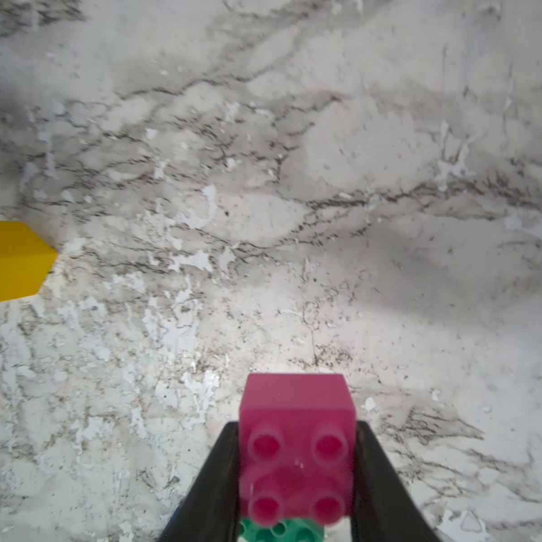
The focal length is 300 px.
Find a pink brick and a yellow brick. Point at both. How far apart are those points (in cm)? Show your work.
Pink brick: at (296, 414), depth ≈ 8.2 cm
Yellow brick: at (20, 254), depth ≈ 16.9 cm
Offset across the image ≈ 15.8 cm
Depth offset = 16.9 - 8.2 = 8.7 cm
Total distance = √(offset across the image² + depth offset²) = √(15.8² + 8.7²) = 18.0 cm
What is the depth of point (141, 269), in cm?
18.1
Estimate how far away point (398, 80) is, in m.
0.149
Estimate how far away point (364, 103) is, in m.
0.153
